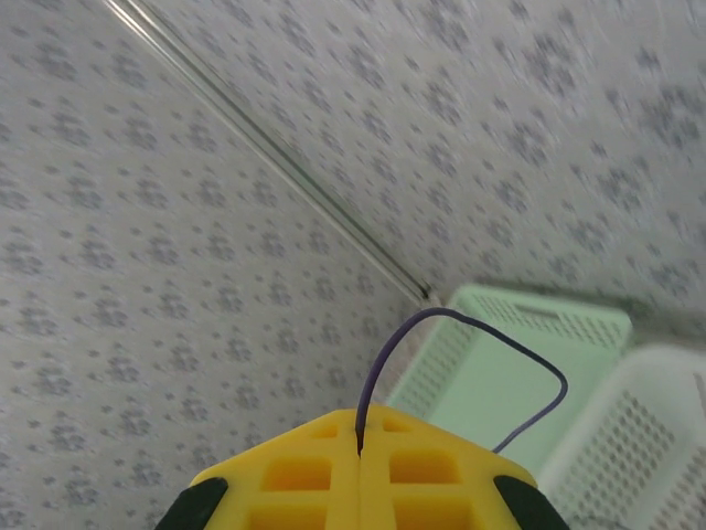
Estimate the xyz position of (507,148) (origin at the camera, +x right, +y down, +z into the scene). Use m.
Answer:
(0.145, -0.110, 0.404)

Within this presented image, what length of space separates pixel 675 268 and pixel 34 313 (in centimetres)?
76.2

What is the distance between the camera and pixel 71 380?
1.989 ft

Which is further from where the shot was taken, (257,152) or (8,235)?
(257,152)

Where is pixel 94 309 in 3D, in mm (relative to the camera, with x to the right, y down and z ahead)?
(-374, 63, 614)

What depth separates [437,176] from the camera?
0.518 meters

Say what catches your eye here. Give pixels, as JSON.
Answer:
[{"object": "dark purple cable", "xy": [470, 320]}]

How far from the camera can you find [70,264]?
0.596 meters

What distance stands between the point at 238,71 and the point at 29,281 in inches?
15.83

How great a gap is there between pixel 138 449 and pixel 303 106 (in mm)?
568

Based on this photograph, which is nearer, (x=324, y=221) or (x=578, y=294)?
(x=578, y=294)

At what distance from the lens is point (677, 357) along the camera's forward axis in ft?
1.200

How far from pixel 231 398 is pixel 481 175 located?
0.538 meters

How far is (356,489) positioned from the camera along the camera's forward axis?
0.199 ft

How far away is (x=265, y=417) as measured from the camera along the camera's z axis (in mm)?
757

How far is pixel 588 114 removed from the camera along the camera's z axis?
0.321 m

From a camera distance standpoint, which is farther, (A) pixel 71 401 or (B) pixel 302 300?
(B) pixel 302 300

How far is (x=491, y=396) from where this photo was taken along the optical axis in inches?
23.20
